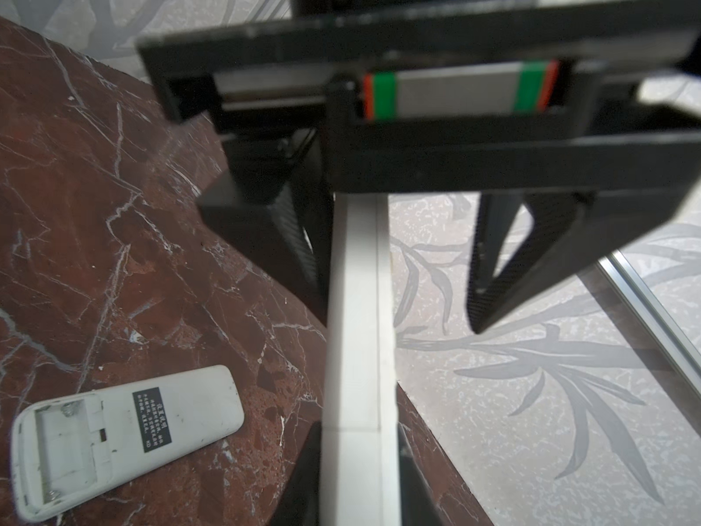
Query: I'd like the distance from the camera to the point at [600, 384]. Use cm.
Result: 49.1
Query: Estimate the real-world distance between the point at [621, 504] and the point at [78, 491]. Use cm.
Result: 74.3
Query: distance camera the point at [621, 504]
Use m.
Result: 0.497
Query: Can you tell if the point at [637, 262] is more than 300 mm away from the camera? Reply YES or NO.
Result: YES
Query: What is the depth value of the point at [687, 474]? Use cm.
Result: 46.4
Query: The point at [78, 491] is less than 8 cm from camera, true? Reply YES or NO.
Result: NO
